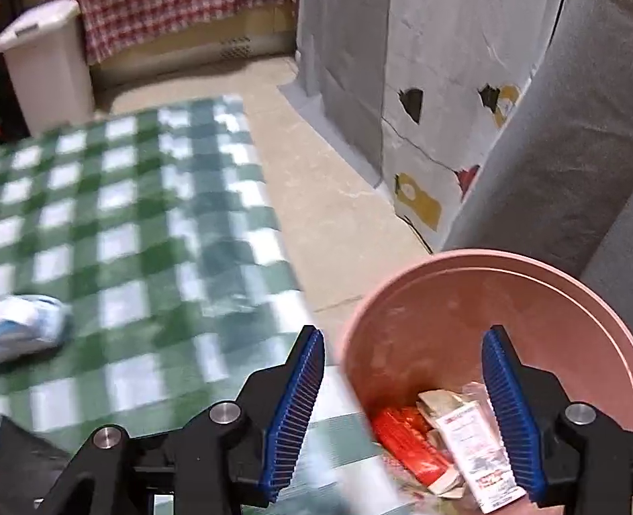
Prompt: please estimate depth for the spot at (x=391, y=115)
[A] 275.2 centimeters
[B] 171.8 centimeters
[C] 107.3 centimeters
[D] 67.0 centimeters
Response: D

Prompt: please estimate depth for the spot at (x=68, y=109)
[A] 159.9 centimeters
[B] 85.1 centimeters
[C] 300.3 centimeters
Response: B

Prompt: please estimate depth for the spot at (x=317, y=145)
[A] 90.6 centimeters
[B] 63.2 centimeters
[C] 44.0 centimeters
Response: A

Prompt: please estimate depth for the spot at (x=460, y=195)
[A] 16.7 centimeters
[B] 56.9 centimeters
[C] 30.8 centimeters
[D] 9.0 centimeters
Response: B

